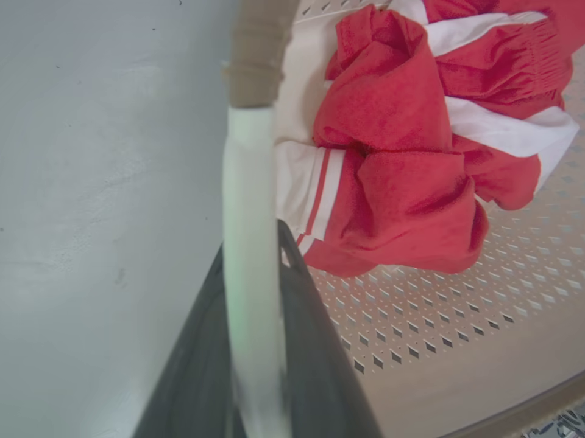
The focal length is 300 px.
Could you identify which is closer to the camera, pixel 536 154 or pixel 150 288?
pixel 536 154

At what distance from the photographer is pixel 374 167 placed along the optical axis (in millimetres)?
185

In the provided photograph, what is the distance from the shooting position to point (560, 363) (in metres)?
0.22

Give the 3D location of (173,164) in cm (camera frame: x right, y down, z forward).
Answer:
(-10.5, -4.8, 25.5)

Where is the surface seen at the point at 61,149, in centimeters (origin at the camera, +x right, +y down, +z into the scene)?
(-18.9, -5.7, 22.4)

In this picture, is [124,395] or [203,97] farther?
[124,395]

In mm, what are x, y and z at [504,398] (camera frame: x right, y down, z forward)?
(135, 115, 198)

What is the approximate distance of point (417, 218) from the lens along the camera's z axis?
0.603 ft

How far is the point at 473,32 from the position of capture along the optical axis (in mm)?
193

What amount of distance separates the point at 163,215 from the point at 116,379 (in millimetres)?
221

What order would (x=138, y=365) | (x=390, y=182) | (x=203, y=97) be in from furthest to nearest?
(x=138, y=365), (x=203, y=97), (x=390, y=182)

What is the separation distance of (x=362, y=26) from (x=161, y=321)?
0.33 metres

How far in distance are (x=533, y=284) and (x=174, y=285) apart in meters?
0.33

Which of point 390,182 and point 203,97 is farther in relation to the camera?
point 203,97

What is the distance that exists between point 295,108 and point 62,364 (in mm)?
362

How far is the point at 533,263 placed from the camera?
28.0cm

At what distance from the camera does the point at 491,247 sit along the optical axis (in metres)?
0.29

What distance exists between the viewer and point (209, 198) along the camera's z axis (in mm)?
277

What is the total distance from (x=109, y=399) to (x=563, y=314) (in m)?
0.47

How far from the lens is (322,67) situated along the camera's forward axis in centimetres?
21.6

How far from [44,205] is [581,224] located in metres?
0.47

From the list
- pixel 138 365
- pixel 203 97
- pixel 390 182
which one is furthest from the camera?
pixel 138 365

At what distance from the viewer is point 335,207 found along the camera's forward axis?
7.78 inches
